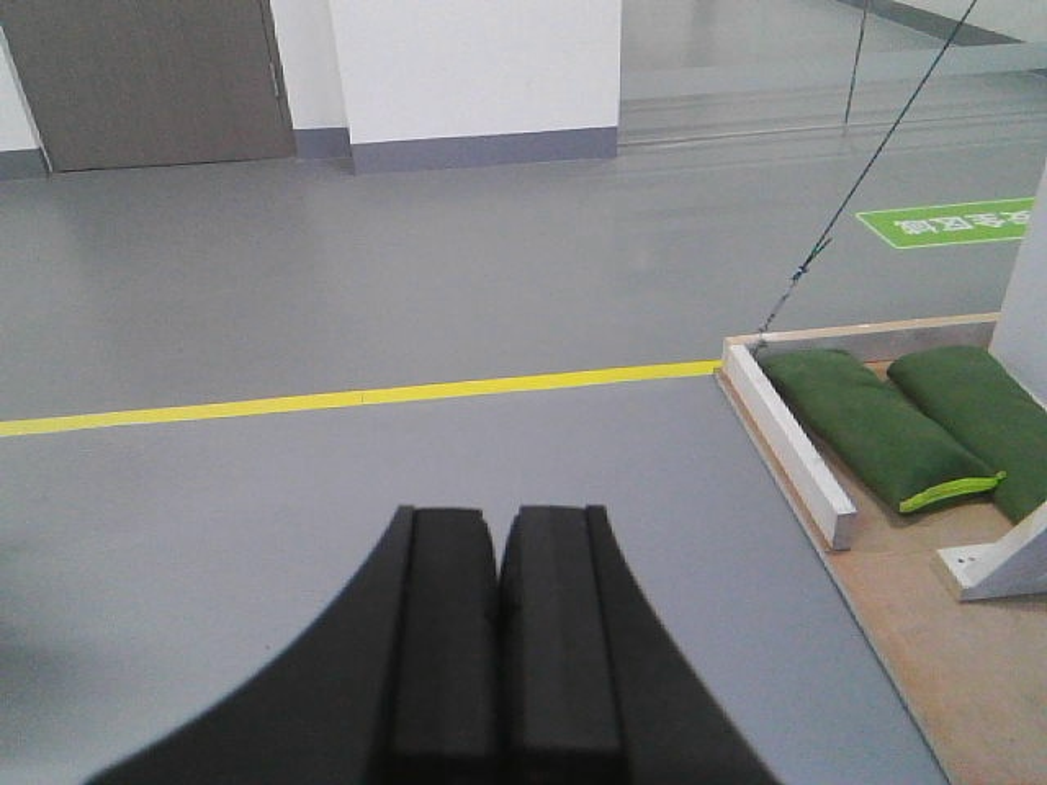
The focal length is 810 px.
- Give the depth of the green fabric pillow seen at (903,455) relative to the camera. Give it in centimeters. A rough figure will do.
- approx. 131 centimeters
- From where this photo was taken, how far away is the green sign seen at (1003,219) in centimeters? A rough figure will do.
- approx. 229 centimeters
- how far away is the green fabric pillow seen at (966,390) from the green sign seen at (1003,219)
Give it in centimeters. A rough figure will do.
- approx. 111 centimeters
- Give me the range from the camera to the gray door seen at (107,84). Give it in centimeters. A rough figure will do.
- approx. 291 centimeters
